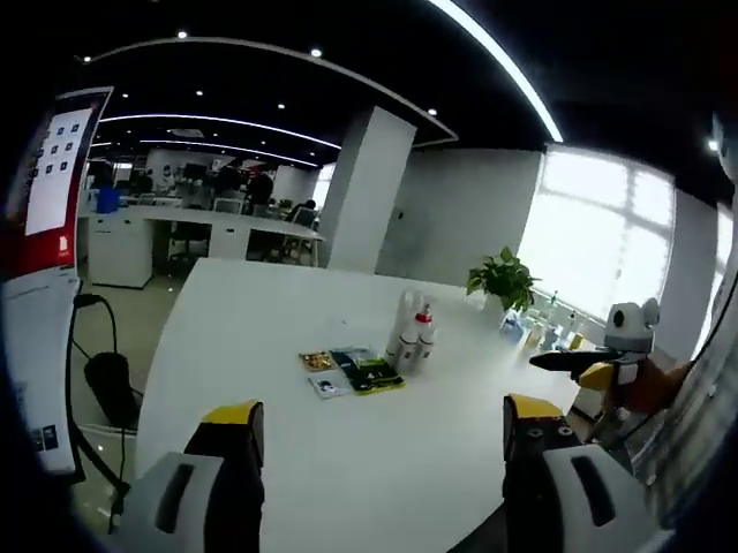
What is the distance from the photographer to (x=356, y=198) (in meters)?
2.769

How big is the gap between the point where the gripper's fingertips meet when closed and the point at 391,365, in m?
0.411

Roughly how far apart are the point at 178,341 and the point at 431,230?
10.872ft

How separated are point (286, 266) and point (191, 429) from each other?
916 mm

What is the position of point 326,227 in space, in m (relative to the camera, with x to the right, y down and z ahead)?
(-0.681, -0.823, 3.017)

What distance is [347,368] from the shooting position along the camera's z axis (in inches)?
18.81

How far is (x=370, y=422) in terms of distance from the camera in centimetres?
35.4

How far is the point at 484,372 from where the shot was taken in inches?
23.77

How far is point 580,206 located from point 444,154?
7.044ft

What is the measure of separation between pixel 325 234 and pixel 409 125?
6.110 feet

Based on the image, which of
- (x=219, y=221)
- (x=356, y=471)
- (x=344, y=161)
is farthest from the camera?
(x=344, y=161)

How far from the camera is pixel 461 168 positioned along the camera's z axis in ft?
9.663

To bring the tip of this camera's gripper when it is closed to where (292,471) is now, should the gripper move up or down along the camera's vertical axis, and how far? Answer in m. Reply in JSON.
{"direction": "down", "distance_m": 0.173}

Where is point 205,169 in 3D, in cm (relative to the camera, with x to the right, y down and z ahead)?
(-349.9, -244.6, 351.2)

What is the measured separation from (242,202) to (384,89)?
7.407ft

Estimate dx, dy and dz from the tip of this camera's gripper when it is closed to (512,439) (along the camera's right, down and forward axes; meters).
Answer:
(0.053, 0.006, -0.054)

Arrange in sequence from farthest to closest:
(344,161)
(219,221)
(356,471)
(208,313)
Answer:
(344,161)
(219,221)
(208,313)
(356,471)

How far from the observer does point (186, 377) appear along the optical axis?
0.289 metres

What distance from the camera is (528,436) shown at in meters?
0.064

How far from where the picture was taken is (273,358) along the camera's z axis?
0.433 m

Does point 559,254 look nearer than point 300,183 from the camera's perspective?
Yes

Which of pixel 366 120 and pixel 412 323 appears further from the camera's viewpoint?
pixel 366 120

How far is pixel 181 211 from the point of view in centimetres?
192.8

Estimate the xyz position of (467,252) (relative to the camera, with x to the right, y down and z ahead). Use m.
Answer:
(1.082, -0.475, 2.848)

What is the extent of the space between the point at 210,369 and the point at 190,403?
91mm

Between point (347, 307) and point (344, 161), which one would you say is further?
point (344, 161)

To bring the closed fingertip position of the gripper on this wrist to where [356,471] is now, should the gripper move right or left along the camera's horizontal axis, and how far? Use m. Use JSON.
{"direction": "left", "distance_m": 0.028}
